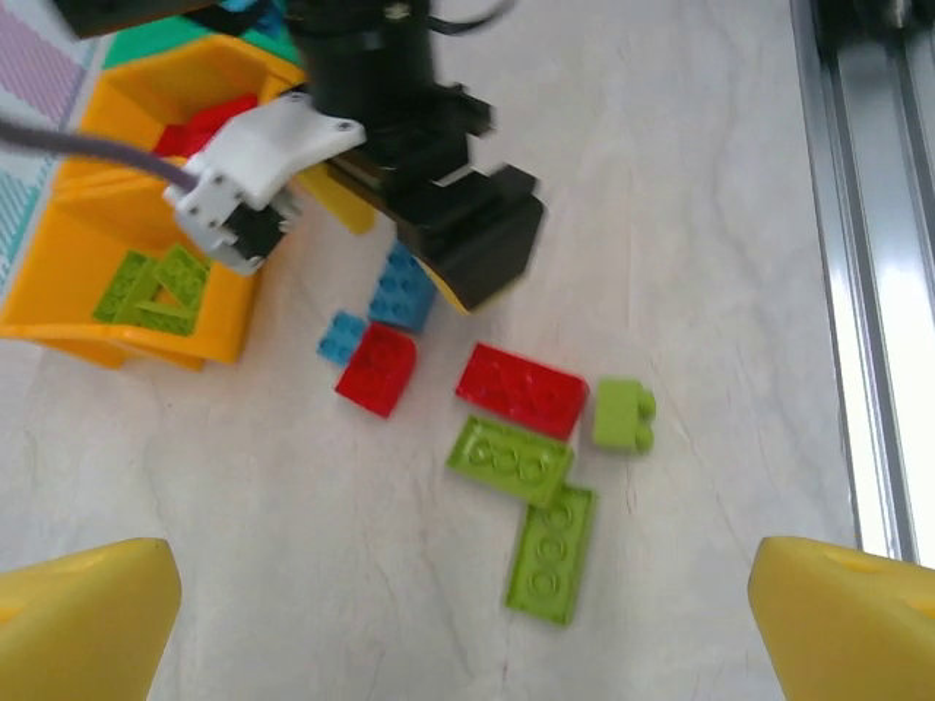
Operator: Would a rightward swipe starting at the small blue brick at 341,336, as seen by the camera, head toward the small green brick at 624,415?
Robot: Yes.
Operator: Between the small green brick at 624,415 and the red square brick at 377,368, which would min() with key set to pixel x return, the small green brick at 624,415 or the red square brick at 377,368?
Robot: The red square brick.
